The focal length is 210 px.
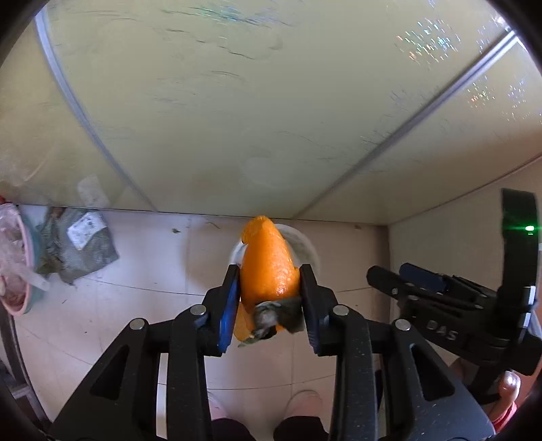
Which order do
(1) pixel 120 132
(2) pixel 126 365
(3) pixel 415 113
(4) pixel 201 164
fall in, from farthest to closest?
1. (4) pixel 201 164
2. (1) pixel 120 132
3. (3) pixel 415 113
4. (2) pixel 126 365

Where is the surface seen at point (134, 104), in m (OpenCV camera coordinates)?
(-0.123, -0.103, 0.137)

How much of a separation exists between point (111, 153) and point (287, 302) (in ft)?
0.90

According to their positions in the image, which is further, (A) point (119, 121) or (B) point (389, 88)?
(A) point (119, 121)

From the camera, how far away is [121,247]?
44.7 centimetres

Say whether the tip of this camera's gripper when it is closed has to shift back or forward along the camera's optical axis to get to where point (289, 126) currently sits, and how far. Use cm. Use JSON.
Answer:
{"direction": "forward", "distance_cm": 5.9}

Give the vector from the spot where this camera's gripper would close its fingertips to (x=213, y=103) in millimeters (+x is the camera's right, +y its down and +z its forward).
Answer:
(-49, -133, 25)

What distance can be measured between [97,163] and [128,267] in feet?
1.08

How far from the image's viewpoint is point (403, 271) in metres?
0.12

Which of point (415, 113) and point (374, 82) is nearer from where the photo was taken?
point (374, 82)

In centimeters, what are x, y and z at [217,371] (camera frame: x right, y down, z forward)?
(-14.0, 39.9, 42.3)

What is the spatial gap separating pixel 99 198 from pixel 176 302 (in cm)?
31.3

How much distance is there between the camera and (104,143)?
0.587 feet

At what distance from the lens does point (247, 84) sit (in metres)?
0.14

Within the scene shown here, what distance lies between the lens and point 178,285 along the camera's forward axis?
0.46m

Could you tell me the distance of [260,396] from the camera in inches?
16.72

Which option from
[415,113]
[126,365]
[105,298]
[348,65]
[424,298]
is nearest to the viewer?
[126,365]

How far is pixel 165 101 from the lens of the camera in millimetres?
144

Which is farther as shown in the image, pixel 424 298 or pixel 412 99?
pixel 412 99

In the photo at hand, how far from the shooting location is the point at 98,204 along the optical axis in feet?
1.27

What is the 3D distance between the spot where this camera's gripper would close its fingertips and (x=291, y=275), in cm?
3.9

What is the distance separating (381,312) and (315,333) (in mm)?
670

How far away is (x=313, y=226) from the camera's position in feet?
1.88

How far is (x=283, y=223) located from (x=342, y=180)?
0.25m

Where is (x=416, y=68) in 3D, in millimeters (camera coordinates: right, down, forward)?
(112, -116, 99)

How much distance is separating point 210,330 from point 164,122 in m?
0.19

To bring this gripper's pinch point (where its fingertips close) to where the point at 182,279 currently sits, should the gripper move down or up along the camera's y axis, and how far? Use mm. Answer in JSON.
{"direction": "down", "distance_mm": 117}
